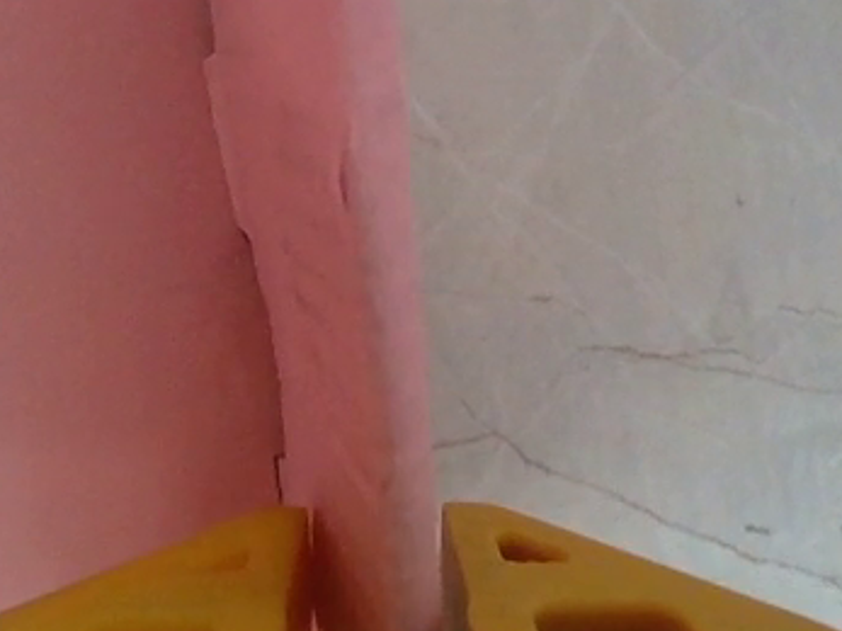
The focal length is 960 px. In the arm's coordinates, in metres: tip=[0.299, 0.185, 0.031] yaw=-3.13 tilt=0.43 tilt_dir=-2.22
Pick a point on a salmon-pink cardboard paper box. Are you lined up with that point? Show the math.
Salmon-pink cardboard paper box: pixel (8, 275)
Spot straight below the gripper: (375, 559)
Offset right in the picture: about -0.034 m
Offset up in the picture: about 0.026 m
Picture right, in the arm's axes = (cos(yaw), sin(yaw)) = (cos(-3.13), sin(-3.13)) = (-1.000, -0.012)
Picture up, in the arm's axes = (-sin(yaw), cos(yaw)) = (0.012, -1.000)
Move = offset right * picture right + offset up * picture up = -0.034 * (-1.000, -0.012) + 0.026 * (0.012, -1.000) = (0.034, -0.026) m
Target = tip + move = (0.299, 0.185) + (0.034, -0.026) = (0.333, 0.159) m
Distance to move = sqrt(0.034^2 + (-0.026)^2) = 0.043 m
Lined up (within 0.02 m)? 0.043 >= 0.02, so no
